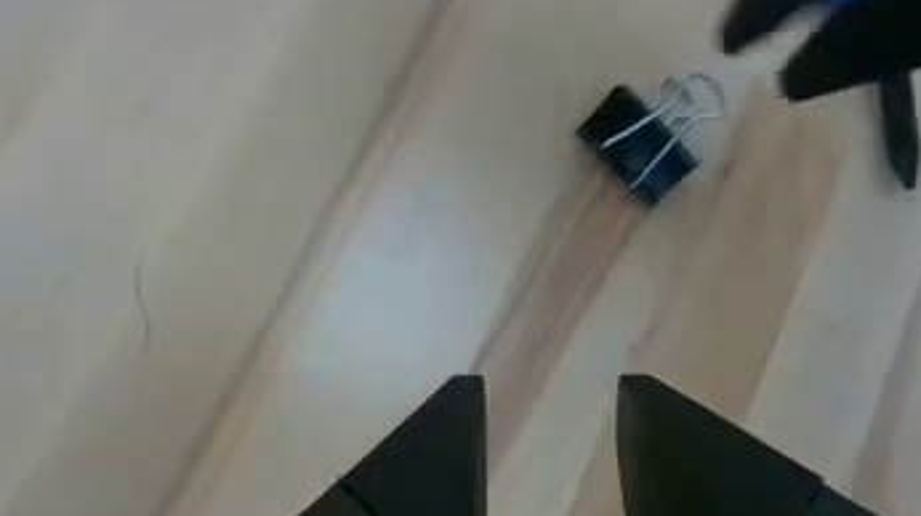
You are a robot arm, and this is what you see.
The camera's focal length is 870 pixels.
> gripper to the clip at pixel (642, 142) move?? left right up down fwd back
4.0 cm to the right, 0.0 cm up and 16.2 cm forward to get there.
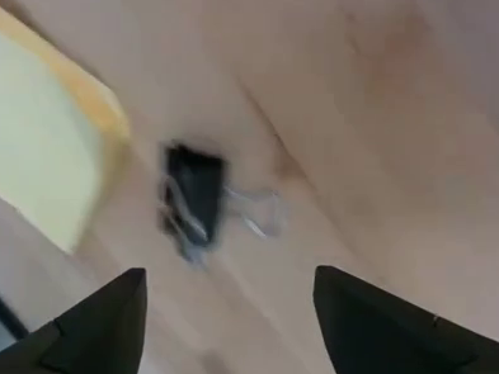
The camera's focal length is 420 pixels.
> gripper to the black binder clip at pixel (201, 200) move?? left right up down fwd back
1.0 cm to the left, 1.5 cm up and 3.1 cm forward to get there.
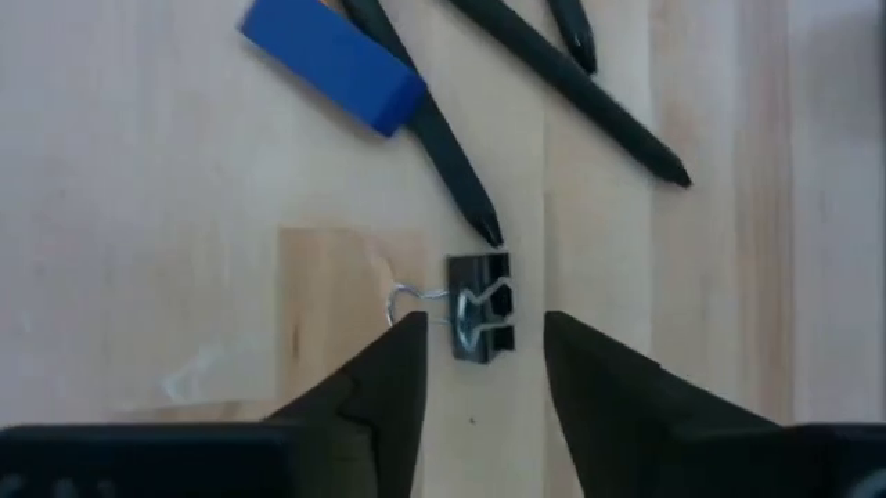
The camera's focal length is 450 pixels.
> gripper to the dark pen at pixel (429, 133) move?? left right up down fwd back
1.6 cm to the left, 4.2 cm up and 5.2 cm forward to get there.
